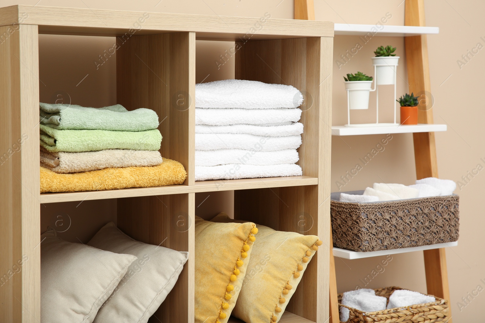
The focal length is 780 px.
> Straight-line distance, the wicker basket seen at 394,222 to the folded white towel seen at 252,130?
About 0.52 metres.
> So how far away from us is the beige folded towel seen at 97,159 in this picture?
About 1.66 metres.
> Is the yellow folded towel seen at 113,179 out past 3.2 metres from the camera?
No.
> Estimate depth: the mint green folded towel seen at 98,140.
About 1.66 metres.
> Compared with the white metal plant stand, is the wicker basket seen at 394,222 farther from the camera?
No.
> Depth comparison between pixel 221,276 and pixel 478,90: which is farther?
Pixel 478,90.
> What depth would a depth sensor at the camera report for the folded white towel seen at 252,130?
About 1.86 metres.
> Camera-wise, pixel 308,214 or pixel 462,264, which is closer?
Pixel 308,214.
